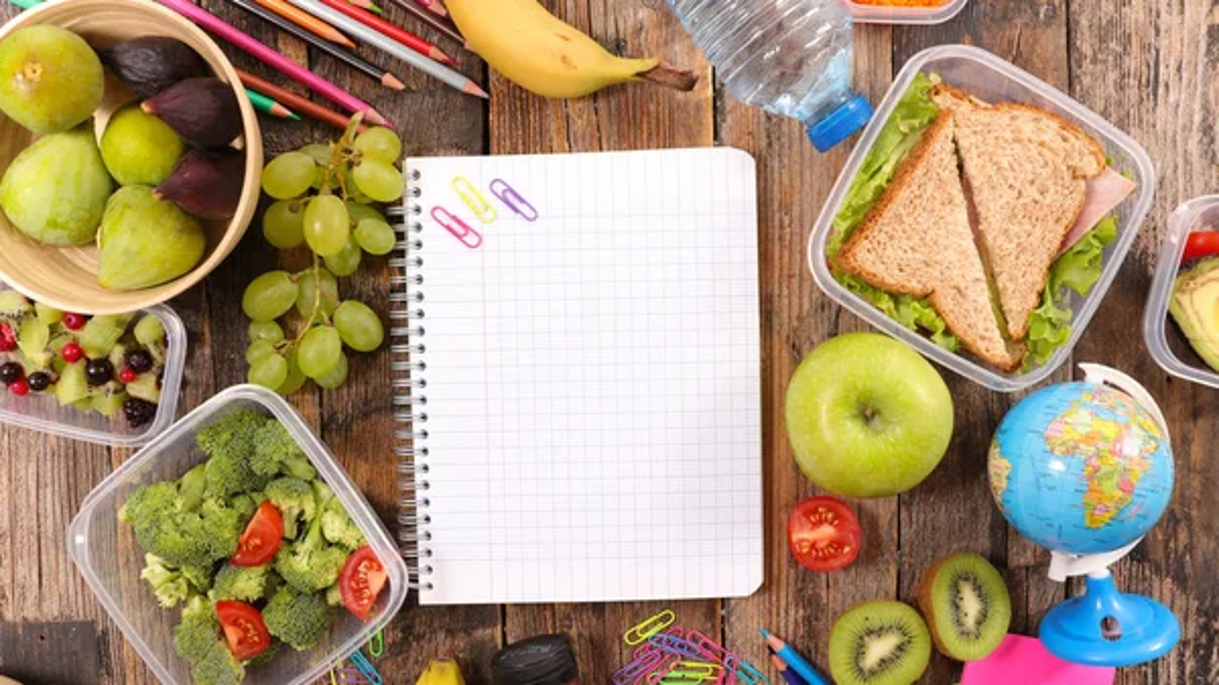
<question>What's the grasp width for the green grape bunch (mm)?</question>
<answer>59 mm</answer>
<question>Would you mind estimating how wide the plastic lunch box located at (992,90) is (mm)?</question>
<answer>133 mm</answer>
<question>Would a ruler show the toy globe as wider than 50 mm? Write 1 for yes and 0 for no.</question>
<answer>1</answer>
